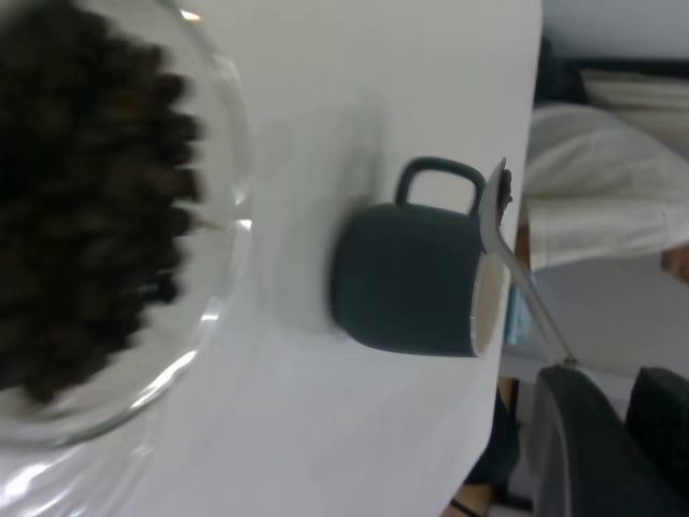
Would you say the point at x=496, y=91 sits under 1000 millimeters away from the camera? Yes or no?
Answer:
Yes.
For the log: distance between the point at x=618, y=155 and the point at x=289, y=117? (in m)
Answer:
1.150
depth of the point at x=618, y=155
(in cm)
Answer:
133.3
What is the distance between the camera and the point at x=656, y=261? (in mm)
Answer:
1569
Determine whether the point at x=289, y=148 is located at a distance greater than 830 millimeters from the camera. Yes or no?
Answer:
No.
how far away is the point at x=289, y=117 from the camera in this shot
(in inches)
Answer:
13.5
